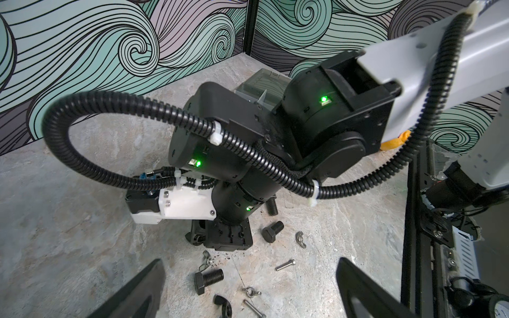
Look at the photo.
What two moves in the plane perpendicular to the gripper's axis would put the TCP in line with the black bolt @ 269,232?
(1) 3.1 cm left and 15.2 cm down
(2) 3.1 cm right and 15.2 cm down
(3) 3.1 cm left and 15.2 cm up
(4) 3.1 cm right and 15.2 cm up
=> 2
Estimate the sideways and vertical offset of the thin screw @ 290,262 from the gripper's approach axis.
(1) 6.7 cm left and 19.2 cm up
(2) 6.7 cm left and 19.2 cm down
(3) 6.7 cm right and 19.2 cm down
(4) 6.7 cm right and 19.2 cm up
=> 3
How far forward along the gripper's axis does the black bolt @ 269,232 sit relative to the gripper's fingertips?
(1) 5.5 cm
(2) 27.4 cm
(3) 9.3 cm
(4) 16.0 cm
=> 4
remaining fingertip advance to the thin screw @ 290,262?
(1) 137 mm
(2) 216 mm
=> 1
